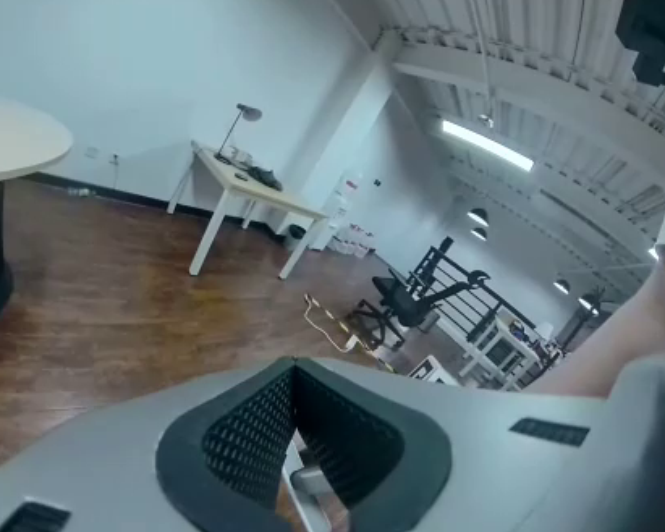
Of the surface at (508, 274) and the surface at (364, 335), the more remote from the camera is the surface at (508, 274).
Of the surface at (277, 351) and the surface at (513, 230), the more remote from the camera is the surface at (513, 230).
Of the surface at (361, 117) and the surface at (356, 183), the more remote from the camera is the surface at (356, 183).
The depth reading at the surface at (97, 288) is three feet.
